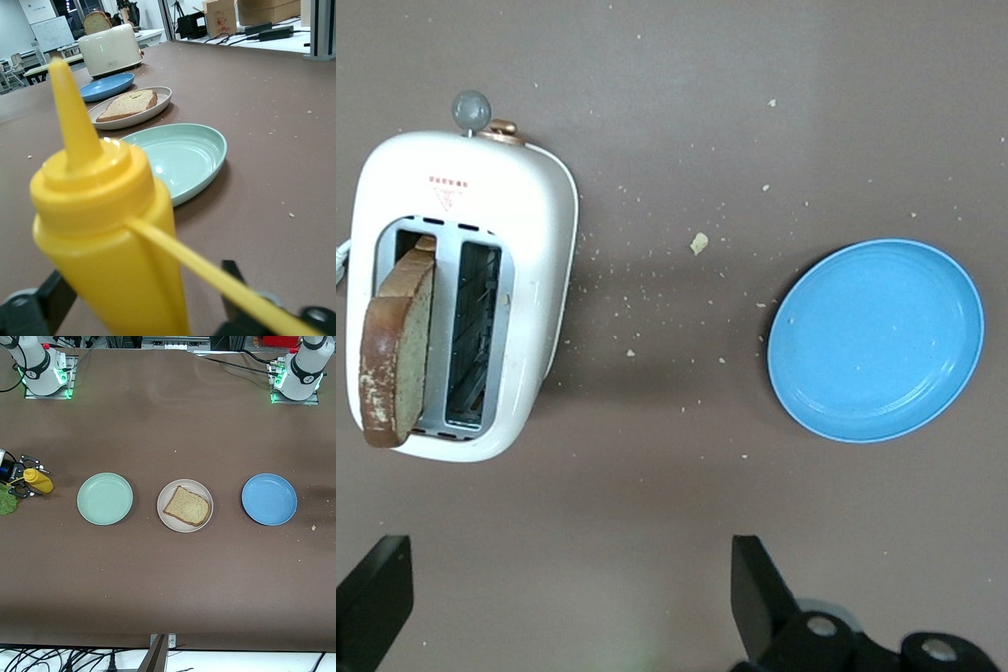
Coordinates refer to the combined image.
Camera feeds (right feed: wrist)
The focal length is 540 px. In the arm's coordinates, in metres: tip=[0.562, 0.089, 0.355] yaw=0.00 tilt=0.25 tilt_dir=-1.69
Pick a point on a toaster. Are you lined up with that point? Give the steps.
Toaster: pixel (535, 210)
Going straight down, the gripper lands at: (607, 281)
Offset right in the picture ≈ -0.038 m
Offset up in the picture ≈ 0.081 m
Picture right, in the arm's axes = (cos(yaw), sin(yaw)) = (cos(0.00), sin(0.00)) = (1.000, 0.000)
Picture up, in the arm's axes = (-sin(yaw), cos(yaw)) = (0.000, 1.000)
Move = offset right · picture right + offset up · picture up = -0.038 · (1.000, 0.000) + 0.081 · (0.000, 1.000) = (-0.038, 0.081) m
New position = tip + move = (0.562, 0.089) + (-0.038, 0.081) = (0.524, 0.170) m
Length of the move = √((-0.038)² + 0.081²) = 0.089 m
Lined up (within 0.02 m)? 0.089 ≥ 0.02, so no
